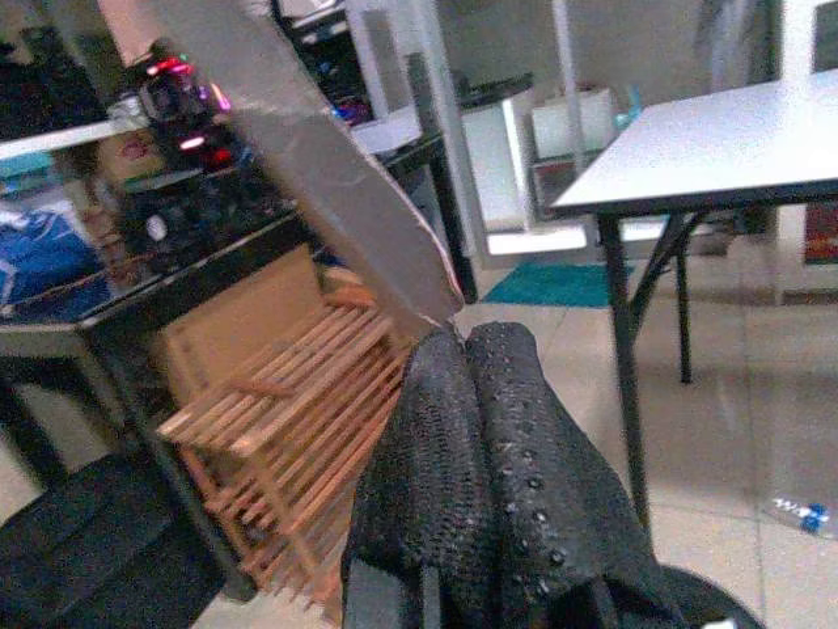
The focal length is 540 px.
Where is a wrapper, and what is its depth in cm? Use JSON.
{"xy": [314, 172], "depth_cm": 10.5}
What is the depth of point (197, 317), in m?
1.045
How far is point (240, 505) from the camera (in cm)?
97.8
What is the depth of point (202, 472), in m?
0.963
